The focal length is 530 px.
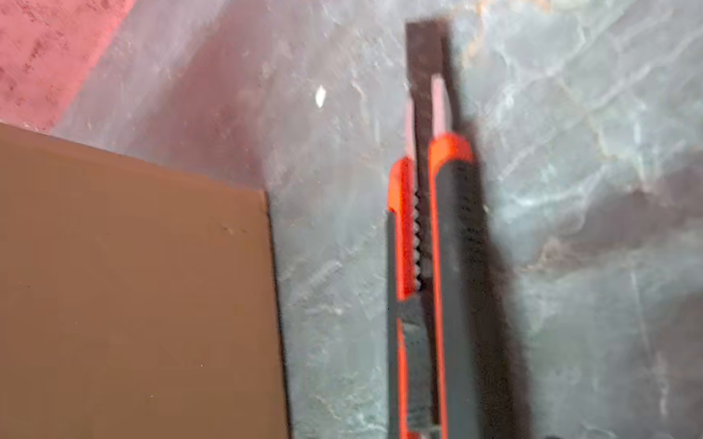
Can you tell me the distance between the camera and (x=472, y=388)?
0.425 feet

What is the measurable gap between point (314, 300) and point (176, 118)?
228 millimetres

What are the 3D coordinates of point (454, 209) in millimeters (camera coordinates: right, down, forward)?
(30, -3, 147)

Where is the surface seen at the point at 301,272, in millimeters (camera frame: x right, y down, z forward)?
(-19, 20, 229)

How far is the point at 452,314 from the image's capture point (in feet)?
0.454

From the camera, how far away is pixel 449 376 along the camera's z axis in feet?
0.441

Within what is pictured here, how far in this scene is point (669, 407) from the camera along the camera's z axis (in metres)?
0.105

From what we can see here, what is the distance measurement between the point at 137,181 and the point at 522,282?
15.6 cm

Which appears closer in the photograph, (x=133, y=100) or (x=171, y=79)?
(x=171, y=79)

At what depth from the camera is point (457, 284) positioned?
0.139 m

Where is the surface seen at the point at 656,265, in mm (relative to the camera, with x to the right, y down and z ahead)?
(68, 10, 110)

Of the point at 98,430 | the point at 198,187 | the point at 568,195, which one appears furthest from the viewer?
the point at 198,187

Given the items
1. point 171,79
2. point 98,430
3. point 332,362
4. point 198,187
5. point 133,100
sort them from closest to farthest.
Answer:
point 98,430 → point 332,362 → point 198,187 → point 171,79 → point 133,100

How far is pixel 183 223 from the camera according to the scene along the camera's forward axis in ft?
0.741

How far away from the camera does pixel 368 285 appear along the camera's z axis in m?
0.192

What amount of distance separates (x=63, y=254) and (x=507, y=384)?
0.488ft

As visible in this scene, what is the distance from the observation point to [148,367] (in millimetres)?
192

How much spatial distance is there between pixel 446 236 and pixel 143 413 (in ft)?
0.370

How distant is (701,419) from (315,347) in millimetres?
138

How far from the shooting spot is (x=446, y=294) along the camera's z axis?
5.54 inches

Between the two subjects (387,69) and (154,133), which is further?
(154,133)

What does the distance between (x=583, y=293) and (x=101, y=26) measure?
66.4 centimetres

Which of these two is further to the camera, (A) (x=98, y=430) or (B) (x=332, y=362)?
(B) (x=332, y=362)
